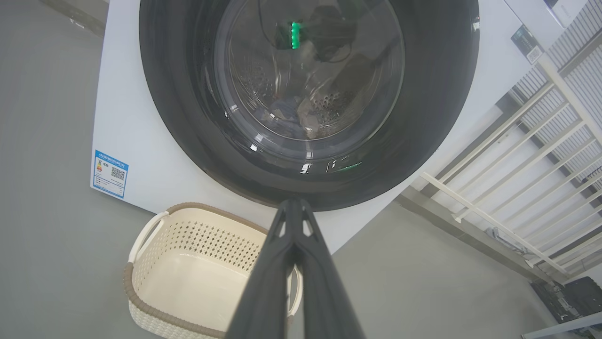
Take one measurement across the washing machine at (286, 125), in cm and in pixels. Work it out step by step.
True span ~ 68.2 cm
Edges: (94, 125), (471, 125)
Apparent span = 471 - 94 = 377 px
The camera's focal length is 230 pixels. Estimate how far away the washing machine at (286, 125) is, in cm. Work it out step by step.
Depth = focal length * true span / apparent span = 230 * 68.2 / 377 = 41.6 cm
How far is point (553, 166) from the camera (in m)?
1.448
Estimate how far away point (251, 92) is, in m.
0.393
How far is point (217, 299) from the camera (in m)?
0.503
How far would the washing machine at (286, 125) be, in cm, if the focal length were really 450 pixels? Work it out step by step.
Depth = focal length * true span / apparent span = 450 * 68.2 / 377 = 81.4 cm
